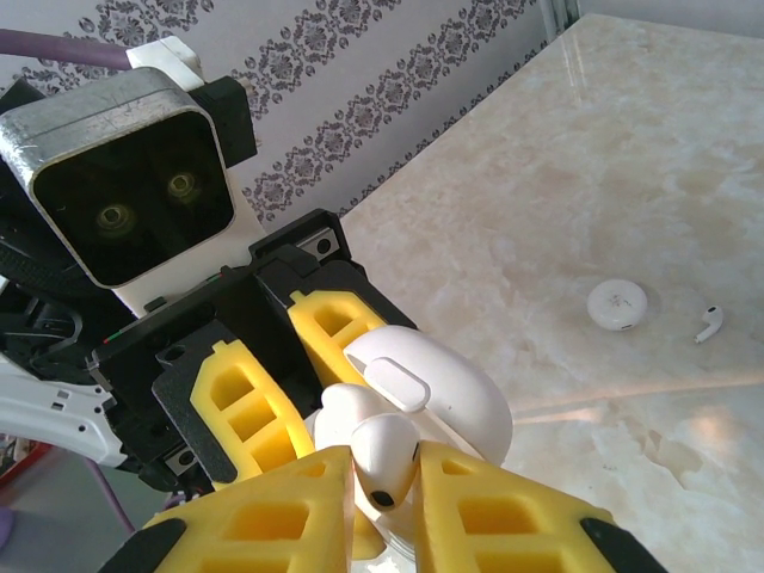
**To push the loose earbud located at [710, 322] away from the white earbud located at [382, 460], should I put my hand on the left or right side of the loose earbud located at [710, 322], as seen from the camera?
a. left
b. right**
a

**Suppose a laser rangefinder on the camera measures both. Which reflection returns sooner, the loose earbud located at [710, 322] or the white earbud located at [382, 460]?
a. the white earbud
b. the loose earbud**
a

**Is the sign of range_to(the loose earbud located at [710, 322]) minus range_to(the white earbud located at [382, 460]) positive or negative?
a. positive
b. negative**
a

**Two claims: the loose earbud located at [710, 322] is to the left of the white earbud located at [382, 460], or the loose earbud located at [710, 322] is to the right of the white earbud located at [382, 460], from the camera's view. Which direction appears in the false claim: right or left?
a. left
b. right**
a

